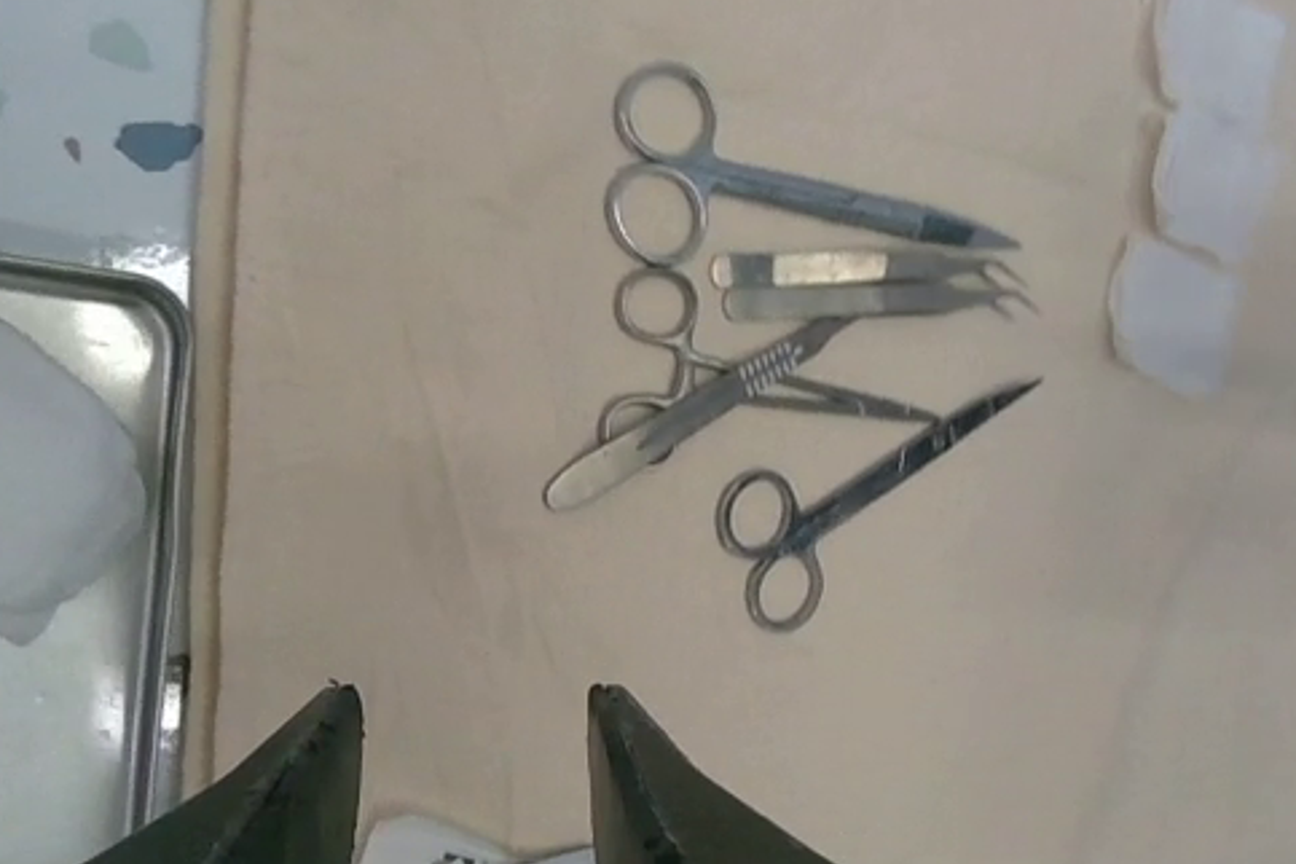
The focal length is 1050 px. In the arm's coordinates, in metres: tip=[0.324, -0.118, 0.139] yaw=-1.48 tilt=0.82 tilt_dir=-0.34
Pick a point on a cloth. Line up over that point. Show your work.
Cloth: at (1190, 194)
Where the gripper would land: (293, 571)
Offset right in the picture ≈ 0.335 m
Offset up in the picture ≈ 0.122 m
Picture right, in the arm's axes = (cos(yaw), sin(yaw)) = (cos(-1.48), sin(-1.48)) = (0.091, -0.996)
Picture up, in the arm's axes = (-sin(yaw), cos(yaw)) = (0.996, 0.091)
Move = offset right · picture right + offset up · picture up = 0.335 · (0.091, -0.996) + 0.122 · (0.996, 0.091) = (0.152, -0.323) m
Target = tip + move = (0.324, -0.118) + (0.152, -0.323) = (0.476, -0.441) m
Length of the move = √(0.152² + (-0.323)²) = 0.357 m
Already lined up (within 0.02 m)? 0.357 ≥ 0.02, so no
